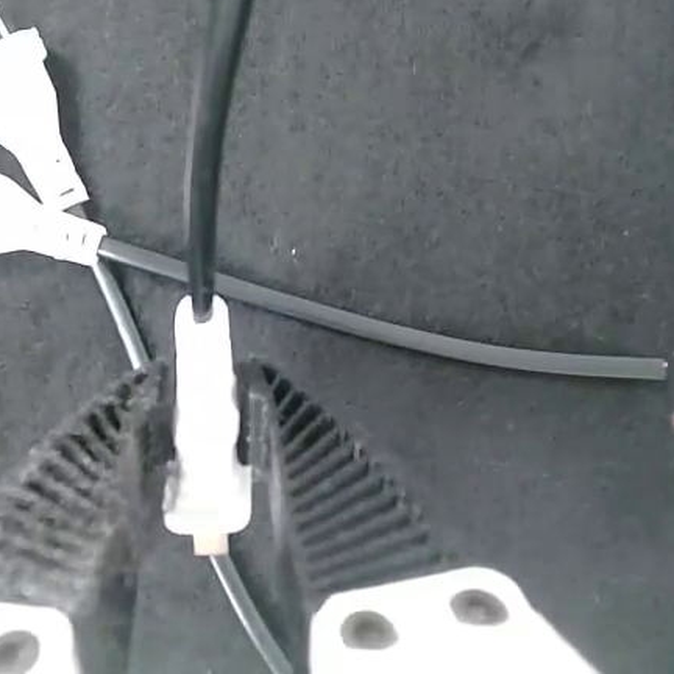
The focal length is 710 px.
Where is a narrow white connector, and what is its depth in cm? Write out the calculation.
Position in the image: (208, 490)
Endpoints: (207, 322), (207, 554)
Span in the image = 554 - 322 = 232 px
True span: about 4.1 cm
Depth = focal length * true span / span in the image = 710 * 4.1 / 232 = 12.5 cm
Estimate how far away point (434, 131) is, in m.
0.17
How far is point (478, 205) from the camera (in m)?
0.17
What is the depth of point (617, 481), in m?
0.16
